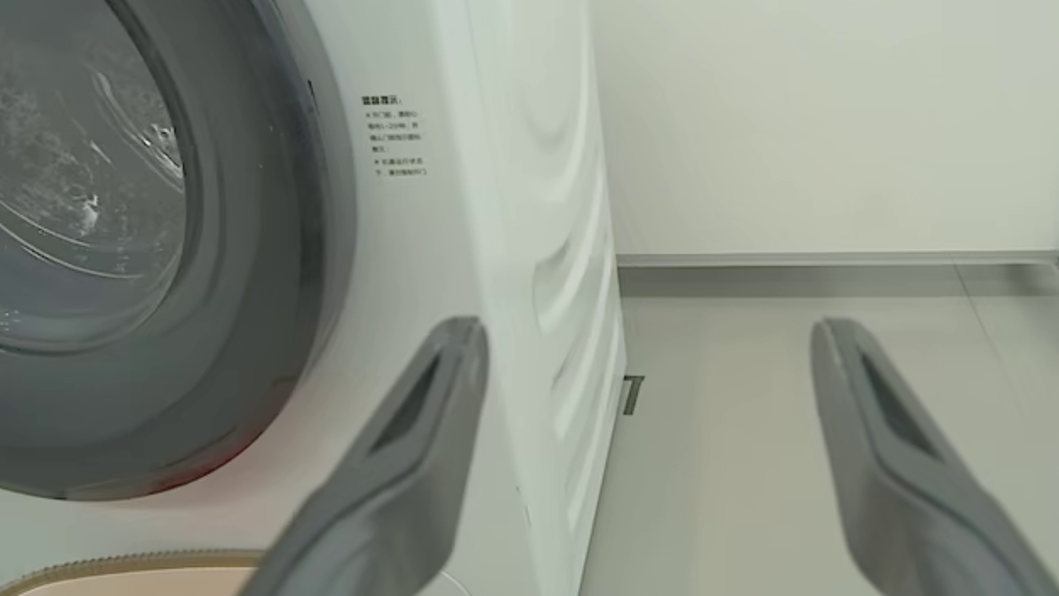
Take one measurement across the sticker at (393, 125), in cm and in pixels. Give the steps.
Actual span ≈ 4.2 cm
Edges: (389, 94), (400, 177)
Span in the image = sqrt((400 - 389)^2 + (177 - 94)^2) = 84 px
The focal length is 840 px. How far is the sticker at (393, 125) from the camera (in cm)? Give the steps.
Depth = focal length * actual span / span in the image = 840 * 4.2 / 84 = 42.0 cm
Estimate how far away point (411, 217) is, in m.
0.436
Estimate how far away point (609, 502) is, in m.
0.768
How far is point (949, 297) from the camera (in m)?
0.909
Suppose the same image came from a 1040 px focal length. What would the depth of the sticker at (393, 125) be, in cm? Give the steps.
Depth = focal length * actual span / span in the image = 1040 * 4.2 / 84 = 52.0 cm
